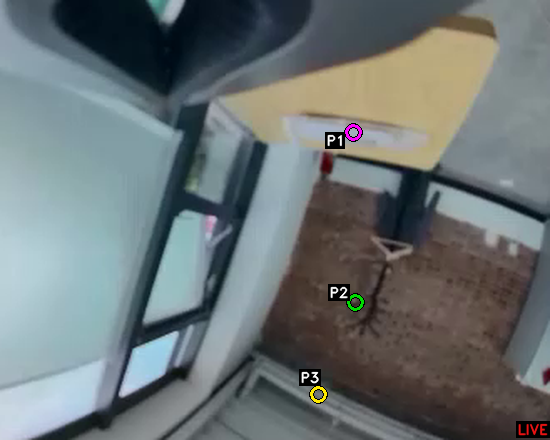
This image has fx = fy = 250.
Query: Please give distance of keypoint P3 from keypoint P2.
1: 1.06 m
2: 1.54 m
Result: 1
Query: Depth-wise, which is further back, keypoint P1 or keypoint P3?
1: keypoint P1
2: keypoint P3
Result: 2
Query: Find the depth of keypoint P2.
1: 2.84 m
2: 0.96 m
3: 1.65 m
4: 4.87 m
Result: 1
